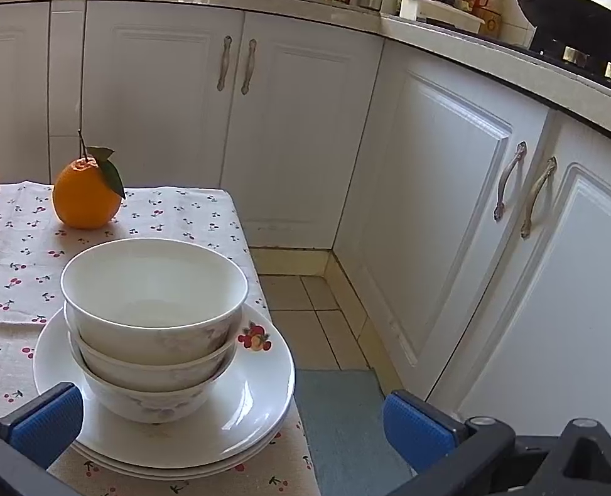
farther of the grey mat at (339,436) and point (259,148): point (259,148)
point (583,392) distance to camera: 578 mm
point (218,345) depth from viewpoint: 249 mm
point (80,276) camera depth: 259 mm
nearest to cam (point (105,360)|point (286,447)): point (105,360)
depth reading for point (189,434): 277 mm
